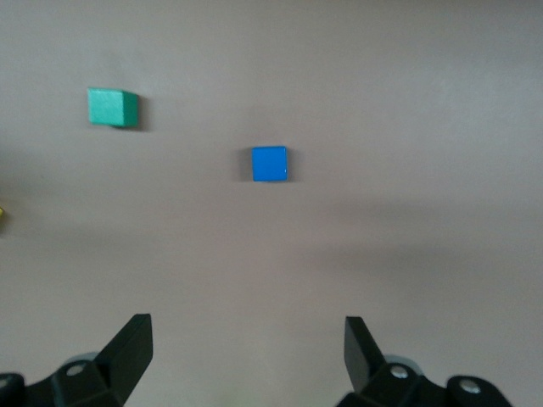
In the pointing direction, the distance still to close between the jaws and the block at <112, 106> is 315 mm.
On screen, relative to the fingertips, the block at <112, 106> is higher.
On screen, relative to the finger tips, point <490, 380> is lower.
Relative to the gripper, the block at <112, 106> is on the left.
